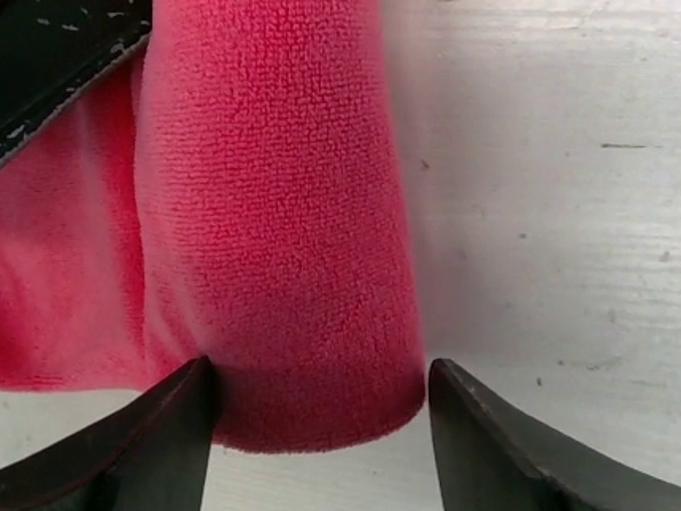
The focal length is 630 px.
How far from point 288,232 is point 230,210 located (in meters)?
0.013

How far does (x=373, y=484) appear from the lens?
0.199 m

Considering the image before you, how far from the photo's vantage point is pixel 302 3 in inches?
4.99

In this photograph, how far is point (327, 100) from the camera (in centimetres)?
13.1

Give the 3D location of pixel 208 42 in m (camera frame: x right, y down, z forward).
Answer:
(-0.027, -0.043, 0.128)

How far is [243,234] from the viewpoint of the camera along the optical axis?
133 mm

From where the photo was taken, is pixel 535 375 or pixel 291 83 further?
pixel 535 375

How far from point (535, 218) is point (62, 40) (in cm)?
11.9

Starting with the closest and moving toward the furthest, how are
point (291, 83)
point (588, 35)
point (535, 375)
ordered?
point (291, 83) < point (588, 35) < point (535, 375)

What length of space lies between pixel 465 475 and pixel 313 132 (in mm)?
73

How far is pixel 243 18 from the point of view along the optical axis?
12.6cm

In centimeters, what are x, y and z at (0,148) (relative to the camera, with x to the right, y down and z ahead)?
(-6.9, -2.2, 12.6)

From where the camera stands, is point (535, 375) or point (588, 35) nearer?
point (588, 35)

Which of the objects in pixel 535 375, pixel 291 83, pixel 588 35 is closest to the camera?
pixel 291 83

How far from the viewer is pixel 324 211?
134mm

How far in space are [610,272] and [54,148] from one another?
15.4 centimetres

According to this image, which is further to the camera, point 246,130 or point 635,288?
point 635,288

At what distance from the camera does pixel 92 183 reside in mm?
176

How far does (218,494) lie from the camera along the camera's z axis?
8.58 inches

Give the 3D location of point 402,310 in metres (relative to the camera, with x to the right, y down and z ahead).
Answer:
(0.014, 0.013, 0.144)

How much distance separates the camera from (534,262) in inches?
6.56

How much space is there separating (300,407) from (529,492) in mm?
77
